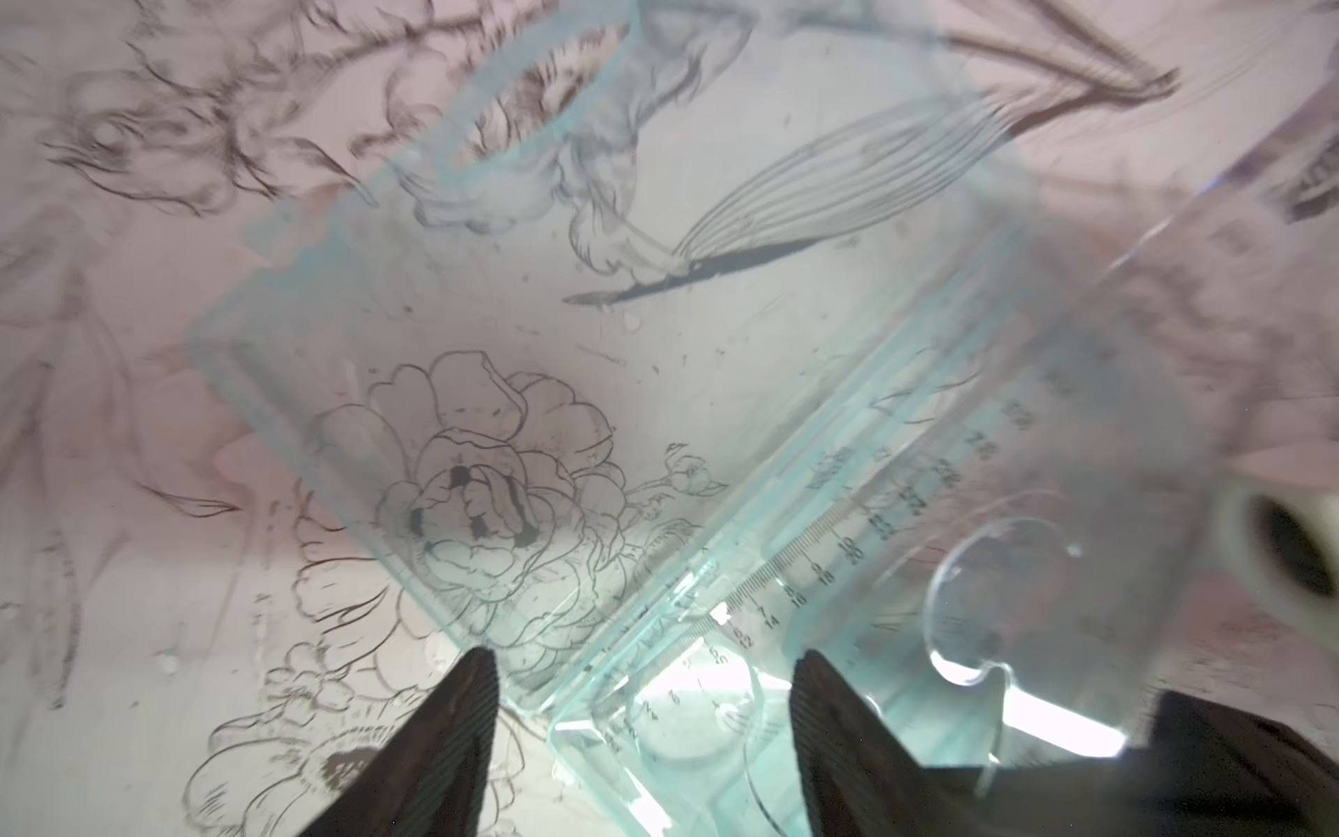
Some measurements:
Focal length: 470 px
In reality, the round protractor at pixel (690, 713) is 1.8 inches wide.
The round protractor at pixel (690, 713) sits 6.5 inches from the camera.
